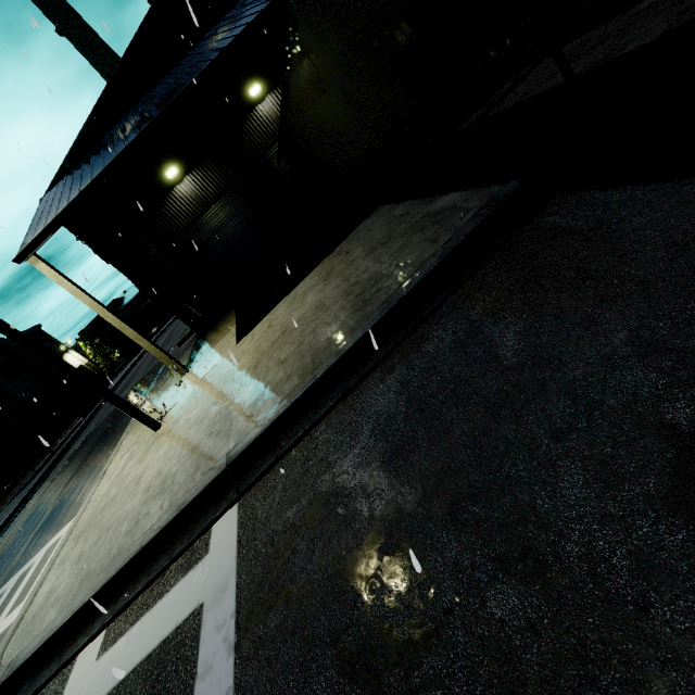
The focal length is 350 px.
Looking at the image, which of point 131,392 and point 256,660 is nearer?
point 256,660

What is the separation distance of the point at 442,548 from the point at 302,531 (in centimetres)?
149

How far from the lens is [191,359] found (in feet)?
42.7

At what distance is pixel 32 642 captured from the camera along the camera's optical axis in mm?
4949

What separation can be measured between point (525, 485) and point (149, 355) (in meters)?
40.3

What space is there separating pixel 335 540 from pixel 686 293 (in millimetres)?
3156

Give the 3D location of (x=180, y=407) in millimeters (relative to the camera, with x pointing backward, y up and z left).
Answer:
(-8867, -1538, 4253)

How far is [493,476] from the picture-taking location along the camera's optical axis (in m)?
2.37

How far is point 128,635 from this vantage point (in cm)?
399

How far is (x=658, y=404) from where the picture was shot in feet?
6.57

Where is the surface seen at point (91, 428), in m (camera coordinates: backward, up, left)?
(-23.95, -5.58, 17.63)

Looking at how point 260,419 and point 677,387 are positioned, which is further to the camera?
point 260,419

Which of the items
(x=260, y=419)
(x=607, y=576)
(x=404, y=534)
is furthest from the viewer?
(x=260, y=419)

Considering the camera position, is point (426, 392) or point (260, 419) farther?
point (260, 419)

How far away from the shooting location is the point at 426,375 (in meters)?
3.60

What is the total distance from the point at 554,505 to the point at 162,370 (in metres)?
18.1

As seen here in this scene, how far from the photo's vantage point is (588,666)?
1505 mm

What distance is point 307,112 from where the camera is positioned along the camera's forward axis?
861cm

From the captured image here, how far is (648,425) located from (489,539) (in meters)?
1.12

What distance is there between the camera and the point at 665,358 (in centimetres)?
215

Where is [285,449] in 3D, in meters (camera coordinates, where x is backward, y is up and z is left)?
(-4.36, -1.27, 0.78)

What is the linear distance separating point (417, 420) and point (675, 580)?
6.29 feet

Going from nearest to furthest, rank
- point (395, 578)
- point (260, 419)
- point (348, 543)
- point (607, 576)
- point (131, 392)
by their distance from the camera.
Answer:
point (607, 576), point (395, 578), point (348, 543), point (260, 419), point (131, 392)
